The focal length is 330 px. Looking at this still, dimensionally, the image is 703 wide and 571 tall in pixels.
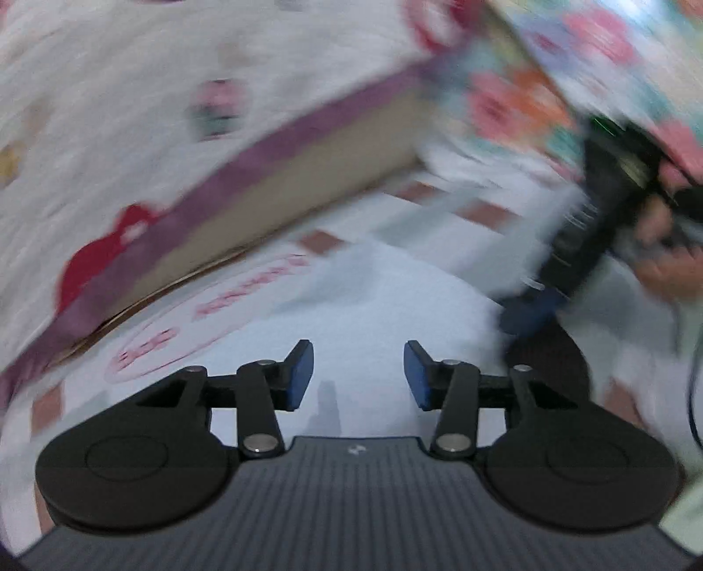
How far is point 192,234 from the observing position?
1.288 feet

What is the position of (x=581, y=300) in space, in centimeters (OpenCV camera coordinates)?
(23.8, 3.1, 28.4)

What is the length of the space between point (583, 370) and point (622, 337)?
78 millimetres

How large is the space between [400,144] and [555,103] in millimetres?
362

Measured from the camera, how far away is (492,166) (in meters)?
0.568

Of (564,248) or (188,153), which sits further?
(188,153)

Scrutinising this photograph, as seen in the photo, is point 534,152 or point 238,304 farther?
point 534,152

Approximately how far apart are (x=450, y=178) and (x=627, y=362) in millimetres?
427

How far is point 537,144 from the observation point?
58.3 centimetres

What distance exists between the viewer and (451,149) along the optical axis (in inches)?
23.55

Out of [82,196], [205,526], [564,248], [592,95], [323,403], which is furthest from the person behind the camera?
[592,95]

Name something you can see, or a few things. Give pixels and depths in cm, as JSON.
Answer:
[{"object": "white garment", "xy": [373, 299], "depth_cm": 32.6}, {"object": "white quilt", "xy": [110, 132], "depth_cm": 27.1}]

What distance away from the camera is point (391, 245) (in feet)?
1.333

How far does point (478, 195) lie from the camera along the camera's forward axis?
1.632 feet

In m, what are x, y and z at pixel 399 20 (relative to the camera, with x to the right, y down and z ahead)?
(0.072, -0.409, 0.417)

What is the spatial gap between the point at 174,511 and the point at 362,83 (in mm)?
516

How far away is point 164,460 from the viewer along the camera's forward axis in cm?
5.0

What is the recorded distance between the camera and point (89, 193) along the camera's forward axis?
0.280m
